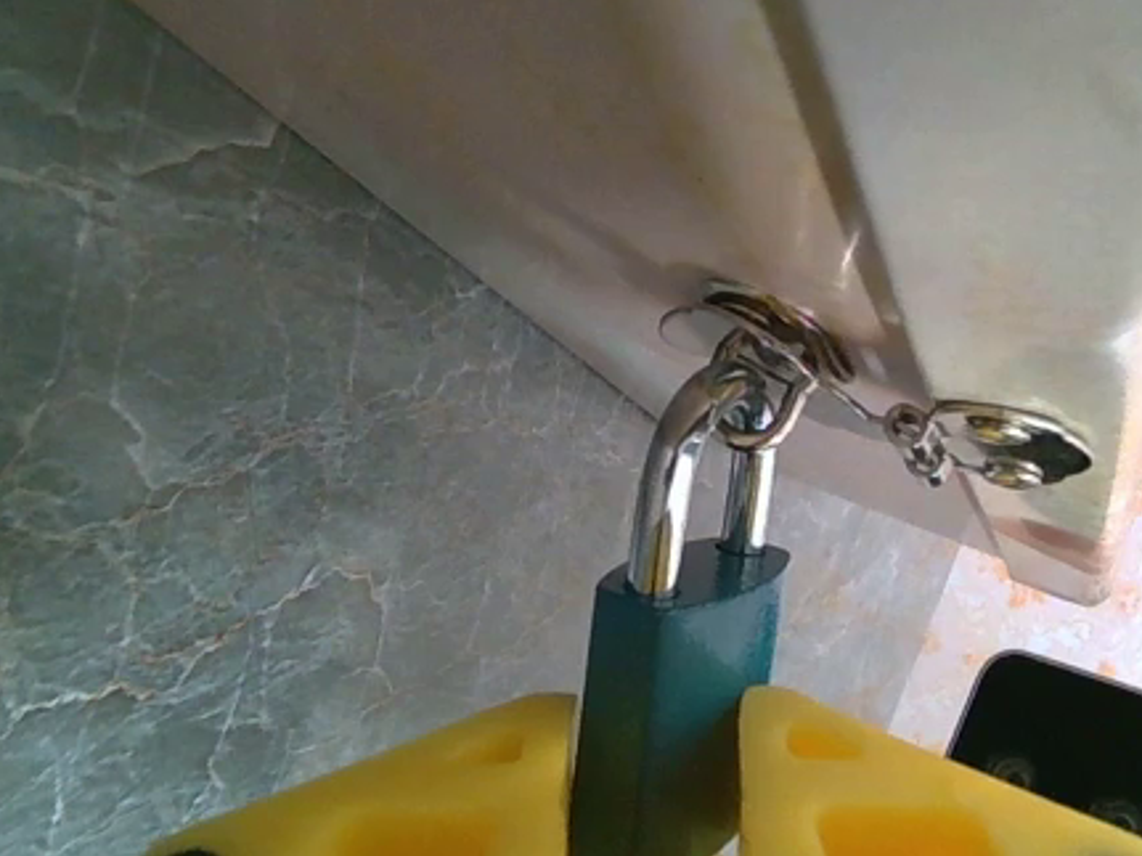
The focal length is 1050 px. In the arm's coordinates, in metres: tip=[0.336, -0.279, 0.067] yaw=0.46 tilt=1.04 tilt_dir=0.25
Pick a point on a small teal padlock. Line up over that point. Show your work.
Small teal padlock: pixel (674, 703)
Spot straight below the gripper: (227, 522)
Error right in the image ≈ -0.002 m
Error up in the image ≈ 0.011 m (as if seen from straight overhead; perspective puts the point's pixel below the landing spot)
Image right, in the arm's axes = (cos(yaw), sin(yaw)) = (cos(0.46), sin(0.46)) = (0.896, 0.444)
Image up, in the arm's axes = (-sin(yaw), cos(yaw)) = (-0.444, 0.896)
Move = error right × image right + error up × image up = -0.002 × (0.896, 0.444) + 0.011 × (-0.444, 0.896) = (-0.007, 0.009) m
Target = tip + move = (0.336, -0.279) + (-0.007, 0.009) = (0.329, -0.270) m
Length of the move = √((-0.007)² + 0.009²) = 0.011 m
Lined up before moving (within 0.02 m)? 0.011 < 0.02, so yes
